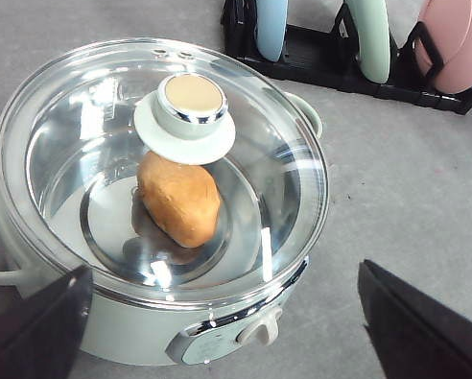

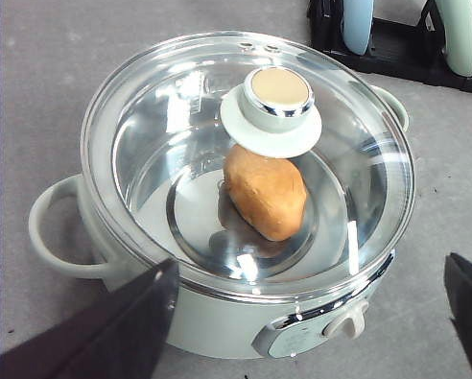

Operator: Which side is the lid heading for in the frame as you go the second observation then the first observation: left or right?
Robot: Left
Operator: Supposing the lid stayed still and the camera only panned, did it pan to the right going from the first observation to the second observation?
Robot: No
